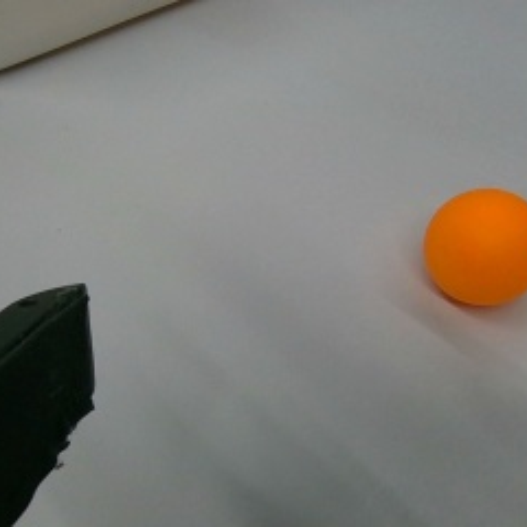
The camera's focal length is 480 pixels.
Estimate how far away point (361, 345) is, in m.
0.16
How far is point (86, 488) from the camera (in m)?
0.14
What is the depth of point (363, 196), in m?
0.21
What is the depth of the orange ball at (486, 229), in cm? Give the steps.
Actual size ≈ 3.8 cm
Edge pixels: (486, 189), (486, 304)
Size in the image = 304 − 189 = 115 px
Depth = focal length × actual size ÷ size in the image = 480 × 3.8 ÷ 115 = 15.9 cm
